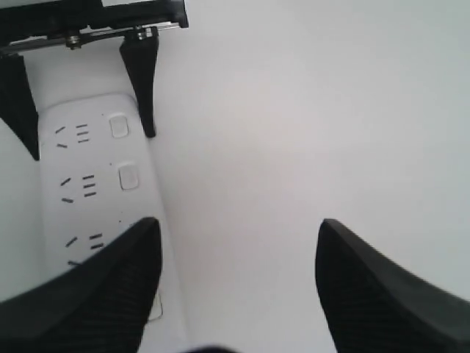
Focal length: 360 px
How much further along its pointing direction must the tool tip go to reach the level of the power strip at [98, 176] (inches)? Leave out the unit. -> 5.0
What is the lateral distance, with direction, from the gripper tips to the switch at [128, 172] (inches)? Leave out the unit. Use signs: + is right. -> -2.9
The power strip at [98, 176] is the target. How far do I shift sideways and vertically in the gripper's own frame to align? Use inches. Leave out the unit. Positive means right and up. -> -3.6, -0.8
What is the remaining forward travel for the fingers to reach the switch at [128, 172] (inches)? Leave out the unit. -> 5.1
